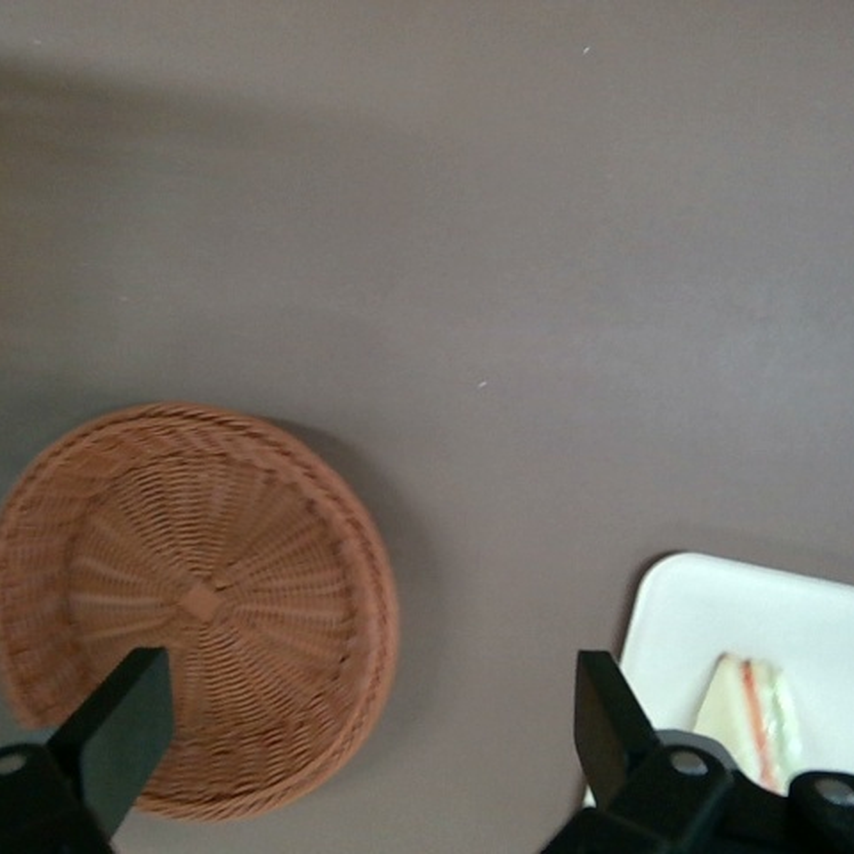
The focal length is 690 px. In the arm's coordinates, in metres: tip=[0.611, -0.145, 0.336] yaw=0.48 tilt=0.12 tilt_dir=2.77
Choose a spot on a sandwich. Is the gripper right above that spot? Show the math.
Sandwich: at (749, 717)
Going straight down, the gripper lands at: (448, 474)
Error right in the image ≈ 0.217 m
Error up in the image ≈ -0.177 m
Image right, in the arm's axes = (cos(yaw), sin(yaw)) = (cos(0.48), sin(0.48)) = (0.887, 0.462)
Image up, in the arm's axes = (-sin(yaw), cos(yaw)) = (-0.462, 0.887)
Move = error right · image right + error up · image up = 0.217 · (0.887, 0.462) + (-0.177) · (-0.462, 0.887) = (0.274, -0.057) m
Target = tip + move = (0.611, -0.145) + (0.274, -0.057) = (0.885, -0.202) m
Length of the move = √(0.274² + (-0.057)²) = 0.280 m
Lined up (within 0.02 m)? 0.280 ≥ 0.02, so no
